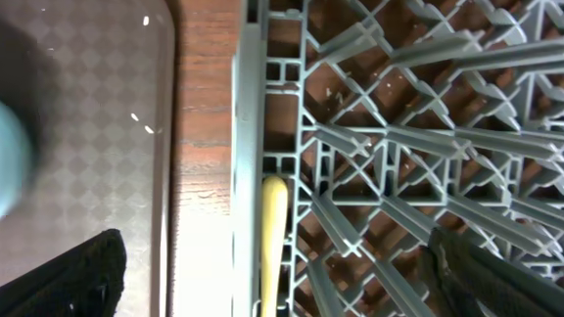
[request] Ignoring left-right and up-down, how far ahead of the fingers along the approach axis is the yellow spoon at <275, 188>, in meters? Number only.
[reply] 0.114
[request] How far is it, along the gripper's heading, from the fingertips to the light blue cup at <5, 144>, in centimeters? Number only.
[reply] 11.4
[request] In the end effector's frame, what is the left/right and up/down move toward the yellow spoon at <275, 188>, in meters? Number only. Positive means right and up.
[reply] [0.004, -0.051]
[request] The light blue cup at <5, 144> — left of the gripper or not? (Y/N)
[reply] Y.
